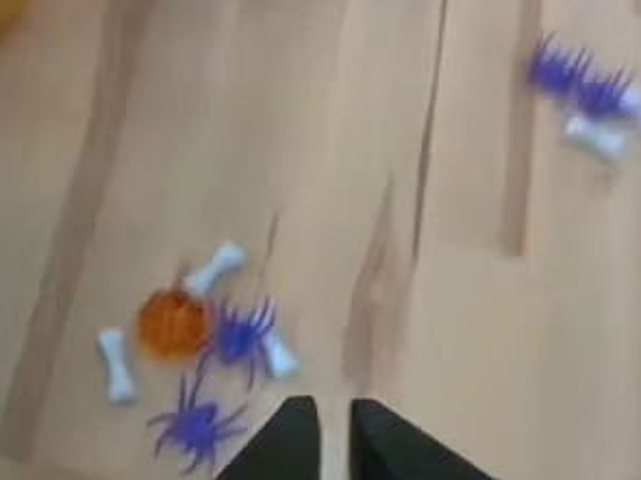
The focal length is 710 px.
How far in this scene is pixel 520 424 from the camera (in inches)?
10.16

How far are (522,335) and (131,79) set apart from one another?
179 millimetres

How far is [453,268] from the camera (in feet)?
0.902

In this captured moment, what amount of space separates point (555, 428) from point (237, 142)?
160mm

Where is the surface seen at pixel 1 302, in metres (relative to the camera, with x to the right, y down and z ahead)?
(-0.109, 0.021, 0.231)

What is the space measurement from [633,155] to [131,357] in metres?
0.226

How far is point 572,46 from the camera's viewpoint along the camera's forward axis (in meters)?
0.328

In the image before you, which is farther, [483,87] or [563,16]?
[563,16]

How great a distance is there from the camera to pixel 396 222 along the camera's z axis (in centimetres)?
27.7

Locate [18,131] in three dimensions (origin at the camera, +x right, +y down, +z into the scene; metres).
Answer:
(-0.111, -0.040, 0.255)

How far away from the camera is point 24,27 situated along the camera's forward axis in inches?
10.66

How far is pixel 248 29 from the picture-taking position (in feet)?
0.963

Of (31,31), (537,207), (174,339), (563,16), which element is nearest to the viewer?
(174,339)

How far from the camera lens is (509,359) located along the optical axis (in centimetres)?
26.7

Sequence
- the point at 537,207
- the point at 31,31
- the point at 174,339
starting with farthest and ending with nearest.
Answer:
the point at 537,207 > the point at 31,31 > the point at 174,339

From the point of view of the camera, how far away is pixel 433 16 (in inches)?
12.47

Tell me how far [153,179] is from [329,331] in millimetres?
86

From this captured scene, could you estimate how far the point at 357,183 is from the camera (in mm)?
279

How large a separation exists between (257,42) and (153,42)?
0.137 ft

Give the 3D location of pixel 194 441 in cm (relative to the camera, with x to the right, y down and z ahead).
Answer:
(-4.2, 6.8, 22.9)

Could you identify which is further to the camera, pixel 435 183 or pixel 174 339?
pixel 435 183

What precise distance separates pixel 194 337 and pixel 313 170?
0.081m
